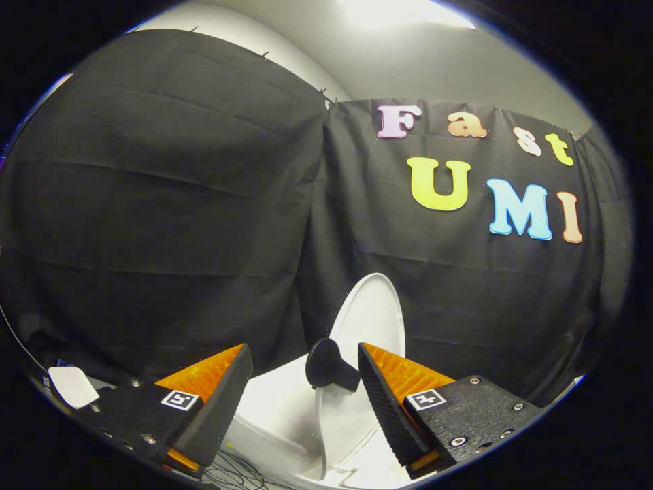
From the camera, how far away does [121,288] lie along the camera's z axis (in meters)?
0.472

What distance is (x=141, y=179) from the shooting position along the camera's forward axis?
498 mm

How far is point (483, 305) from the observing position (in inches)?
30.29

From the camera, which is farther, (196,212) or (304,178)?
(304,178)

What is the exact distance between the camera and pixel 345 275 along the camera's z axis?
106.4cm

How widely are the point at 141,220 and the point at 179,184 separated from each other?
194 millimetres

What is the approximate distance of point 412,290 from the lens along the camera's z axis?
36.01 inches

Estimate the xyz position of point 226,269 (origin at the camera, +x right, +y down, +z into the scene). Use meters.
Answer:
(-0.389, 0.106, 0.800)

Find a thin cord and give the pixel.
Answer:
(1, 309)

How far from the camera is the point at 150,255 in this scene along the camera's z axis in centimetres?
56.1

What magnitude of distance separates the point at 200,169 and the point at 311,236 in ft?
2.133

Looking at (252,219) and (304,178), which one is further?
(304,178)

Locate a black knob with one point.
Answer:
(331, 367)

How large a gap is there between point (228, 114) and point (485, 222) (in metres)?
1.213

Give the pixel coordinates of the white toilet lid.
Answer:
(372, 319)

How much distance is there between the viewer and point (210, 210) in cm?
72.8

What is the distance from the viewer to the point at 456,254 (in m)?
0.857

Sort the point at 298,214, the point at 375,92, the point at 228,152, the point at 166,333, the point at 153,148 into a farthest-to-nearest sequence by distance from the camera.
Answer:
the point at 375,92, the point at 298,214, the point at 228,152, the point at 166,333, the point at 153,148

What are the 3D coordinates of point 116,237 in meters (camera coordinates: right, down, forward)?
(-0.638, -0.036, 0.457)

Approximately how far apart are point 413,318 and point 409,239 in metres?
0.407
